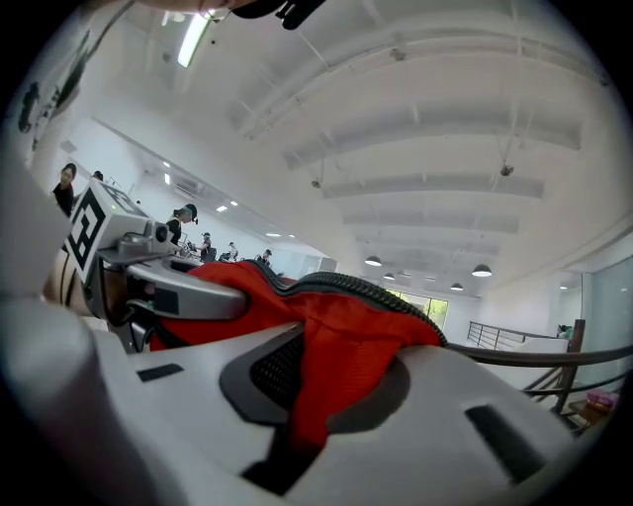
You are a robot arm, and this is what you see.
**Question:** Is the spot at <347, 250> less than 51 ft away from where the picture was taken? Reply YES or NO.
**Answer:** YES

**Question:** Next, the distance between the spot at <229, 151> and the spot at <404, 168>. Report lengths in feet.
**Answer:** It comes to 12 ft.

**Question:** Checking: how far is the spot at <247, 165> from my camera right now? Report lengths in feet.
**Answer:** Depth: 9 ft.

